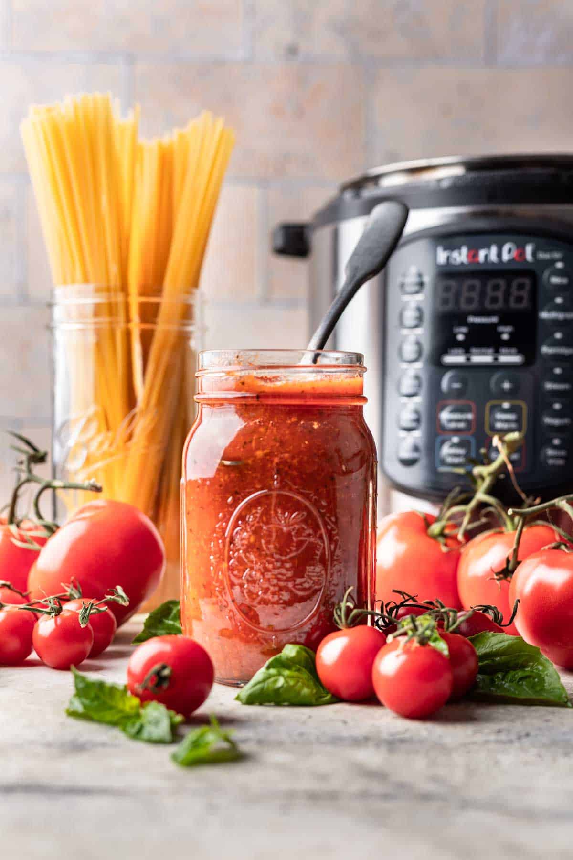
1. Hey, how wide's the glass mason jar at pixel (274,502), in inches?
3.1 in
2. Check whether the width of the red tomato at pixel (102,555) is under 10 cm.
yes
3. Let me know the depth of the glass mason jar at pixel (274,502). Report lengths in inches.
22.7 in
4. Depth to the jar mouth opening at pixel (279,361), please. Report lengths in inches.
23.4 in
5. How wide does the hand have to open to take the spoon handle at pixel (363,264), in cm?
1.5 cm
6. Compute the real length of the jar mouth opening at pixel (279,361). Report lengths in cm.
6.7 cm
